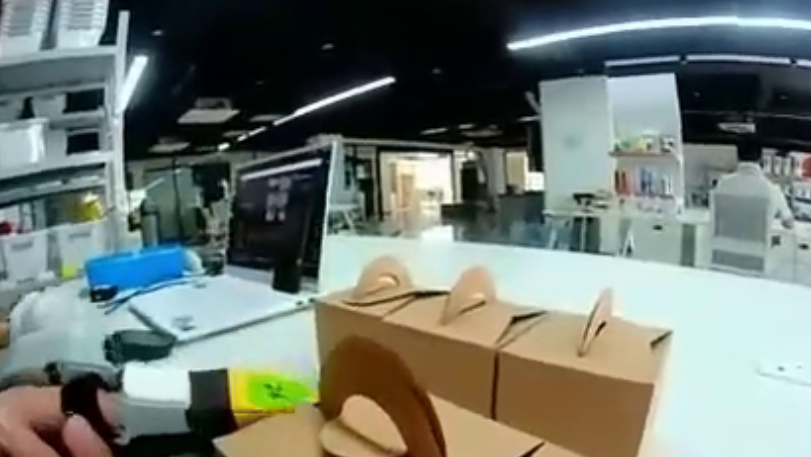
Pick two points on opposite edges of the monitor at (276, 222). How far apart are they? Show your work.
Actual span ≈ 22.5 cm
Endpoints: (269, 272), (288, 153)
Span in the image = √((288 - 269)² + (272 - 153)²) = 121 px
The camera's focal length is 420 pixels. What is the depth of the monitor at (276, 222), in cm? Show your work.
Distance from the camera = focal length · actual span / span in the image = 420 · 22.5 / 121 = 78.1 cm
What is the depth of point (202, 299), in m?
0.711
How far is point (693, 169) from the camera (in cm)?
398.0
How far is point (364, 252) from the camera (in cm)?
117.8
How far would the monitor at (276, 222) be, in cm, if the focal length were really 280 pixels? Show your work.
Distance from the camera = focal length · actual span / span in the image = 280 · 22.5 / 121 = 52.1 cm
